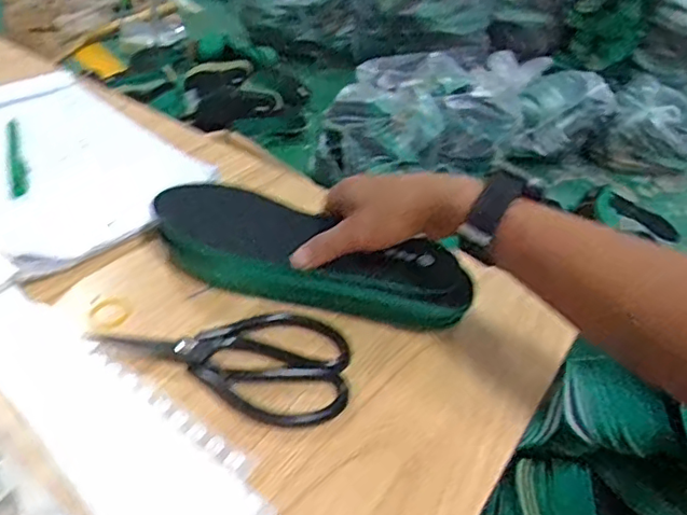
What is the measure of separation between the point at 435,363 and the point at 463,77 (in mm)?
2315

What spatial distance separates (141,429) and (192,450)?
0.038 meters

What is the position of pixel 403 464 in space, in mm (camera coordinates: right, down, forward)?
(39, 134, 406)

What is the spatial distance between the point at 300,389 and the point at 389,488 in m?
0.091

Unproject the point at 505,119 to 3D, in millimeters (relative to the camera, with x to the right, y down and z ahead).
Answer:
(597, -513, 2344)

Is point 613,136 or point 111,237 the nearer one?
point 111,237

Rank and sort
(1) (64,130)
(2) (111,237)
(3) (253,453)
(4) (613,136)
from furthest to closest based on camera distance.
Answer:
(4) (613,136) → (1) (64,130) → (2) (111,237) → (3) (253,453)

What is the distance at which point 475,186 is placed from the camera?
0.421m

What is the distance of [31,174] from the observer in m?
0.589

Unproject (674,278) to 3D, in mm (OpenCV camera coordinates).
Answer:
(188, 12, 365)

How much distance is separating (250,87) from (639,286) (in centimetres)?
246.7

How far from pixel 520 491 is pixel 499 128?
67.59 inches

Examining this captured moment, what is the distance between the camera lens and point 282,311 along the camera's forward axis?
48.5 centimetres

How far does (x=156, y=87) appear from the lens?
239.4cm

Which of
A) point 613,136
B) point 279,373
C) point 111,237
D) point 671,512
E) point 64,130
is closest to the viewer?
point 279,373

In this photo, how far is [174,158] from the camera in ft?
2.032

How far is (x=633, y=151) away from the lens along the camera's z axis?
221.9 cm

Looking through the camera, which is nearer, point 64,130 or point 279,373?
point 279,373

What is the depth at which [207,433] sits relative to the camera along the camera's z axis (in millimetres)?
403

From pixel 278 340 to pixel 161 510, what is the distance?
14.7 centimetres

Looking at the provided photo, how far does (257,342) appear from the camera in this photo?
46.2cm

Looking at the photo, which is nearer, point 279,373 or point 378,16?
point 279,373

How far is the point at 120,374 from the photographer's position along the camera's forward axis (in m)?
0.427
